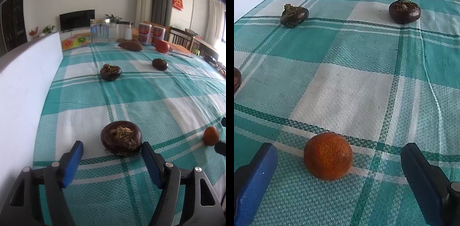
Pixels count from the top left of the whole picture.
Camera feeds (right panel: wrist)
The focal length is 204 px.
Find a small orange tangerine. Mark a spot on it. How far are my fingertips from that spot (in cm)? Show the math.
Where the fingertips would meet: pixel (340, 148), depth ≈ 12.9 cm
Small orange tangerine: pixel (328, 156), depth ≈ 11.8 cm
Forward = object depth − fingertip depth = 11.8 − 12.9 = -1.1 cm
Right of the fingertips ≈ -0.7 cm
Down from the fingertips ≈ 0.2 cm
Distance = √(forward² + right² + down²) = √((-1.1)² + (-0.7)² + 0.2²) = 1.3 cm
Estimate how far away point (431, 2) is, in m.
0.313
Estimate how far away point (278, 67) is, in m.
0.218
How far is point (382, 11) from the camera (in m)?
0.290
